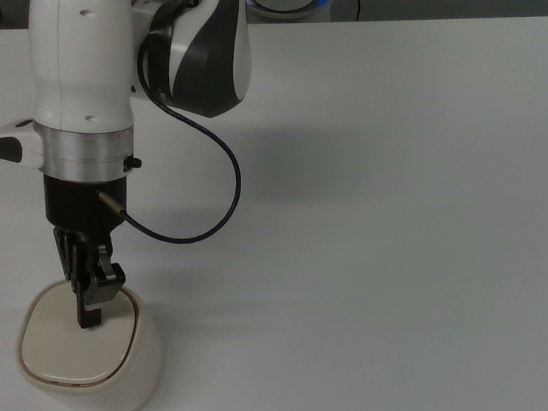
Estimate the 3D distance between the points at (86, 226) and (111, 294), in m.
0.08
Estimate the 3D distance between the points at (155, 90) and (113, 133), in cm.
7.7
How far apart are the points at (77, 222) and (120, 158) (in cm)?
7.5
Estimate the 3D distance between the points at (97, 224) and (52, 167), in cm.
6.7
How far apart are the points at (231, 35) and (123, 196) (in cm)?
18.7
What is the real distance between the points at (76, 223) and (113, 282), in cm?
6.6
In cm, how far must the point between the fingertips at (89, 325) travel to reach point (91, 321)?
1.6
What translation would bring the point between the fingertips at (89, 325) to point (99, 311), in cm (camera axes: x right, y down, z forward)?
1.7, -1.6, -1.5
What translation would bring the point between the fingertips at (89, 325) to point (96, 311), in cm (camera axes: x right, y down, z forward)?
1.5, -1.6, -1.8
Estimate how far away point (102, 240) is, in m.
0.64
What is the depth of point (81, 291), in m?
0.68
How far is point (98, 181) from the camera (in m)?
0.61
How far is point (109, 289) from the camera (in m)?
0.66
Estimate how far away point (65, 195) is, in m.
0.61
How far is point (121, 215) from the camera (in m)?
0.65
